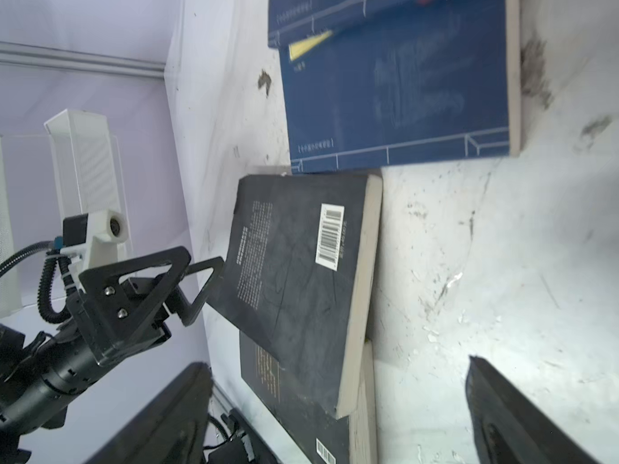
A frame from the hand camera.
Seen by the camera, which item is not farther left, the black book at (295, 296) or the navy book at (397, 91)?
The navy book.

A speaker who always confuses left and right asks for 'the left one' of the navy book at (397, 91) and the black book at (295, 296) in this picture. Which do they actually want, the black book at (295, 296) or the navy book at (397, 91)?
The navy book.

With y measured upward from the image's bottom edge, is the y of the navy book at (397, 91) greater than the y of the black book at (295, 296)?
Yes.

